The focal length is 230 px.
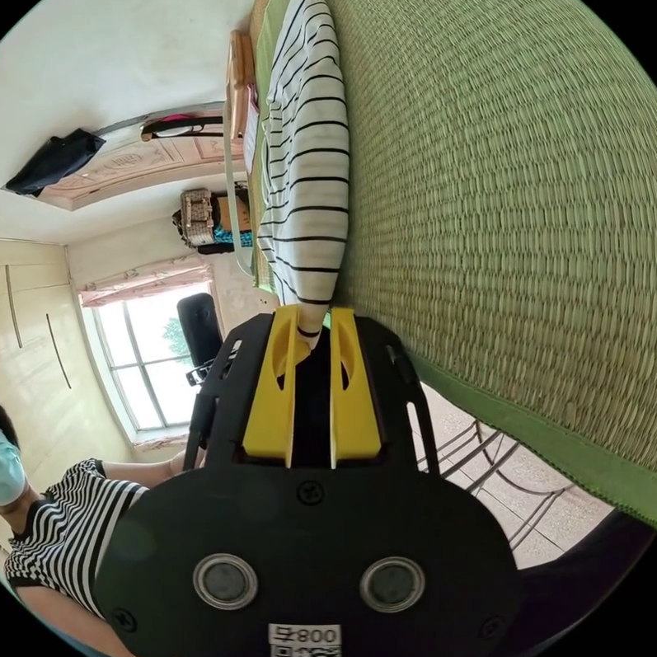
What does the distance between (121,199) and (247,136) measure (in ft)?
7.702

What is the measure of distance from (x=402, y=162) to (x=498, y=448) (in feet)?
3.642

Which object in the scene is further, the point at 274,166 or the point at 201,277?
the point at 201,277

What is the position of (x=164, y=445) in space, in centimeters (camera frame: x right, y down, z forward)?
(-317.2, 237.0, 350.5)

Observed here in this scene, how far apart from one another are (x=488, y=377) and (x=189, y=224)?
119.98 inches

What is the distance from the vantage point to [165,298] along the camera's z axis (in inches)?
124.54

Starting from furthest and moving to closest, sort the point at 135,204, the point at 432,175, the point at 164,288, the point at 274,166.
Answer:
the point at 164,288
the point at 135,204
the point at 274,166
the point at 432,175

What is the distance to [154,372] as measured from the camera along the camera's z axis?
3.453 m

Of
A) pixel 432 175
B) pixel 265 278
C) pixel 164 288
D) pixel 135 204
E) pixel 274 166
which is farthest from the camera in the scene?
pixel 164 288

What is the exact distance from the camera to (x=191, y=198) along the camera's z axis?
2.178 m

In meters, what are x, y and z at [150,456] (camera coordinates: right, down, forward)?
(-3.615, 2.728, 3.477)

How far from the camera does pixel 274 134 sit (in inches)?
12.96

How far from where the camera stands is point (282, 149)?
12.82 inches

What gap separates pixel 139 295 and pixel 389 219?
4.027 meters

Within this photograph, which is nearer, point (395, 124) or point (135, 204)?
point (395, 124)

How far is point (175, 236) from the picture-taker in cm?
284.1

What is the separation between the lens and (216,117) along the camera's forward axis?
1.012m

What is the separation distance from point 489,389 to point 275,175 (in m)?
0.448

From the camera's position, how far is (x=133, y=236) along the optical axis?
2.546 m

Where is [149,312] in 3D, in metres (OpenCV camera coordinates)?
(-2.989, -0.222, 3.130)

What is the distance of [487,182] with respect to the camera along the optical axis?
8.4 cm

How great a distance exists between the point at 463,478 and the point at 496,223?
4.402 feet
